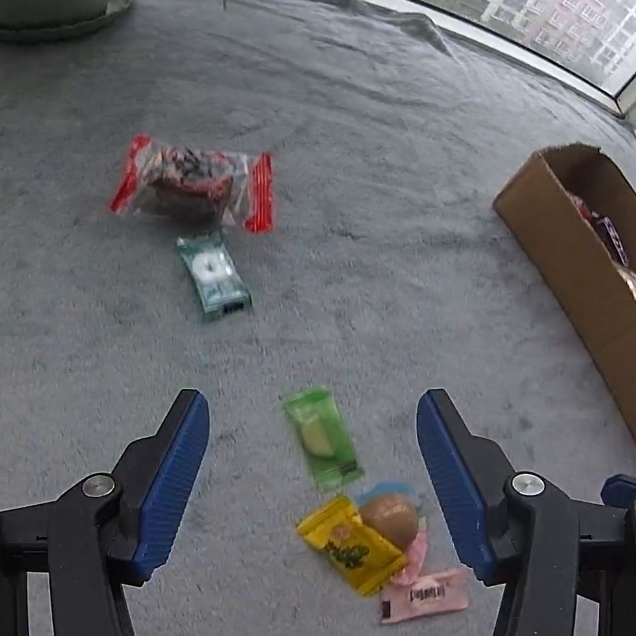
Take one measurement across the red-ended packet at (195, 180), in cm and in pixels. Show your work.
Actual size ~ 3.7 cm
Edges: (190, 220), (200, 150)
Size in the image = sqrt((200 - 190)**2 + (220 - 150)**2) = 71 px
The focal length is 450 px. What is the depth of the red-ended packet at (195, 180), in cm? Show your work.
Distance from the camera = focal length * actual size / size in the image = 450 * 3.7 / 71 = 23.5 cm
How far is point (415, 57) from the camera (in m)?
0.465
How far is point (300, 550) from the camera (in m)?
0.166
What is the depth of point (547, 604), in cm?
4.5
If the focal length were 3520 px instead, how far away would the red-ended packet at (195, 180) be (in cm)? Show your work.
Distance from the camera = focal length * actual size / size in the image = 3520 * 3.7 / 71 = 183.4 cm
